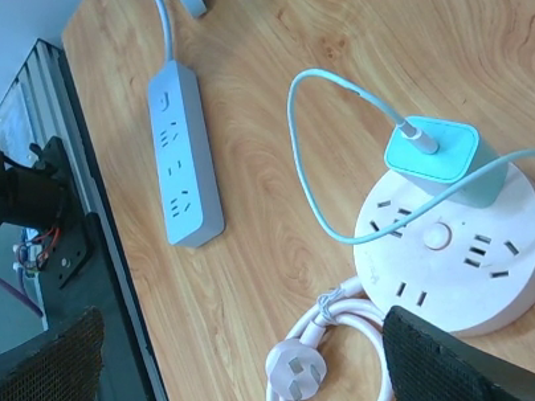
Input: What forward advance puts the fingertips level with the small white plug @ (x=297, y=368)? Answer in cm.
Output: 6.7 centimeters.
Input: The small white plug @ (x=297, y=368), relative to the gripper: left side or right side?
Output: Right.
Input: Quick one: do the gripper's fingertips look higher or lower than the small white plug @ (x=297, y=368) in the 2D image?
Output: Higher.
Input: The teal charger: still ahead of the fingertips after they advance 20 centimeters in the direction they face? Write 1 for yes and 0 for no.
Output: 0
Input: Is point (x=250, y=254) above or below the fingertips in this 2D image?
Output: Above.
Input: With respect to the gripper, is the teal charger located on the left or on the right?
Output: Right.
